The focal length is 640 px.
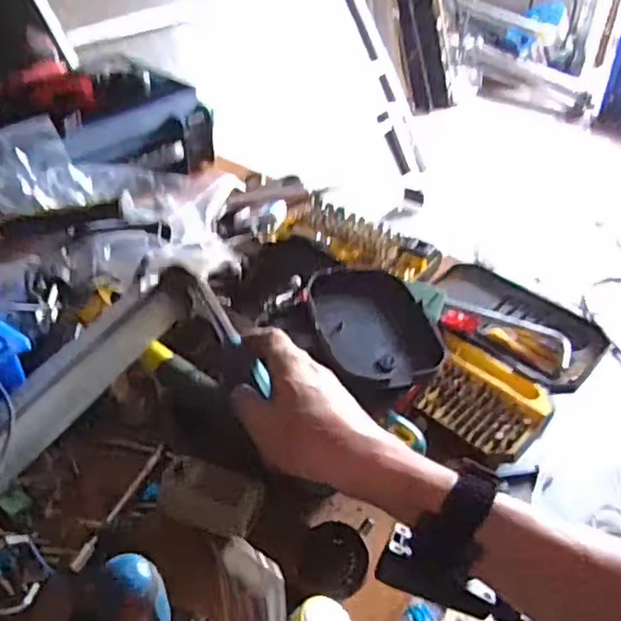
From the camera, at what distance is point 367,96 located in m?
2.50

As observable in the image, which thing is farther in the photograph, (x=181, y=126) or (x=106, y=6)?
(x=106, y=6)

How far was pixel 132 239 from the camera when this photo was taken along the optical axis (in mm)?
634

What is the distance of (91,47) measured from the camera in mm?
1600

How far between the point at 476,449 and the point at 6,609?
38.0cm

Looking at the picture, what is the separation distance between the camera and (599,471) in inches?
57.80

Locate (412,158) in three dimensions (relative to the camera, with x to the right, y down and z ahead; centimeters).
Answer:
(40.5, -60.6, 252.4)

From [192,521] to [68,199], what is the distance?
41.8cm

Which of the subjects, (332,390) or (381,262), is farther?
(381,262)

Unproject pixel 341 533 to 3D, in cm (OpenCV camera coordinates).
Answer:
(2.4, 17.1, 48.6)

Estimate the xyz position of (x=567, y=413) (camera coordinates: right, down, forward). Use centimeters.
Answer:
(63.7, 25.5, 157.2)

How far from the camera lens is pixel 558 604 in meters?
0.33

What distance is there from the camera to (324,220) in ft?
2.60

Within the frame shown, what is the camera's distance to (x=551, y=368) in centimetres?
61.8

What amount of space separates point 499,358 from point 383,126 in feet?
6.68

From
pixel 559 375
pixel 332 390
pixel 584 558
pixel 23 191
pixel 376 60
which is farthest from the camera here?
pixel 376 60

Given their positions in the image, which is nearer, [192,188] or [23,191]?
[23,191]

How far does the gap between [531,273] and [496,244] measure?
171mm

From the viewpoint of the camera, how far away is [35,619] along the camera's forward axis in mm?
448

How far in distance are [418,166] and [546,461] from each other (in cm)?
141.1

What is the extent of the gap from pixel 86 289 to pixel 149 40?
1.34 meters

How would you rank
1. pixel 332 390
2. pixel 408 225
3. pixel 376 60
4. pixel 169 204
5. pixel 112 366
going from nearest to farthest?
pixel 332 390
pixel 112 366
pixel 169 204
pixel 408 225
pixel 376 60

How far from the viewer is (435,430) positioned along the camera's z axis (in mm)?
568
